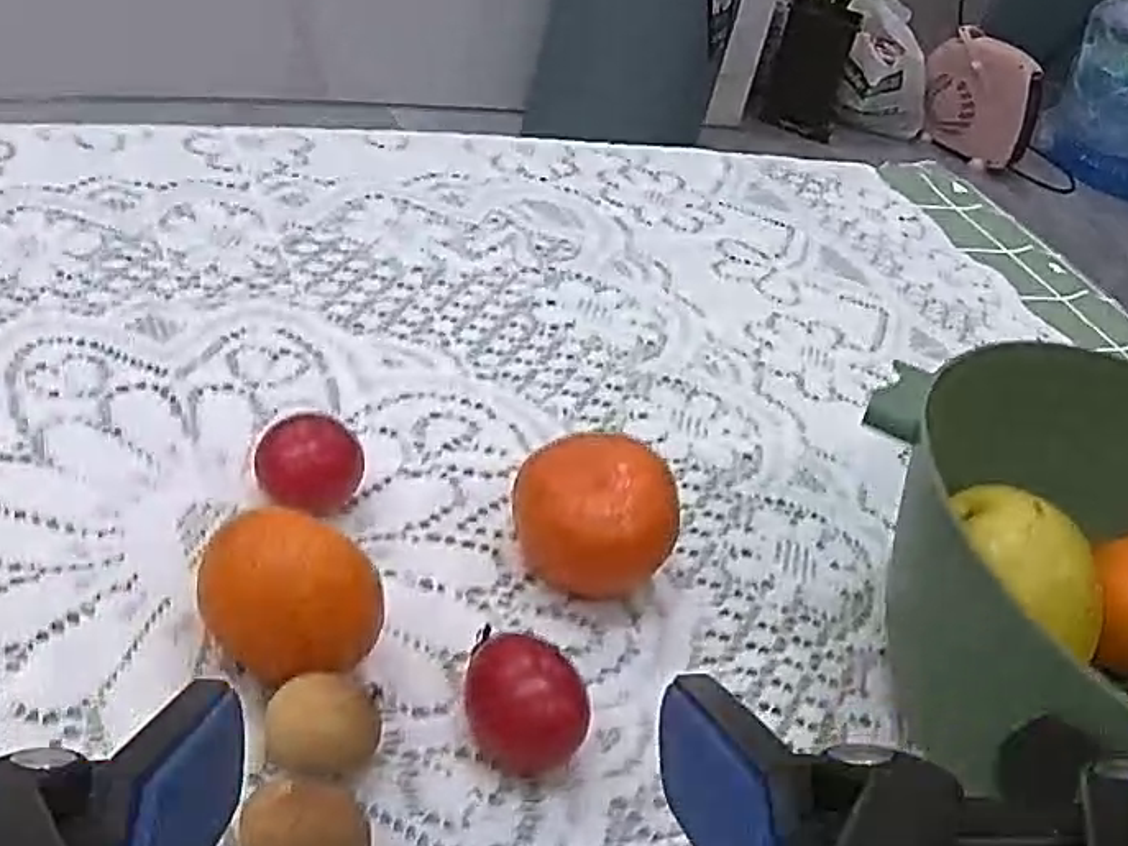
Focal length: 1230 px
- Ignoring how they appear in the image, which is smaller: the small red fruit at (521, 690) or the orange at (293, 602)? Return JSON.
- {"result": "small red fruit"}
- To reach the orange at (293, 602), does the small red fruit at (521, 690) need to go left or right, judging by the image? Return JSON.
- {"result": "left"}
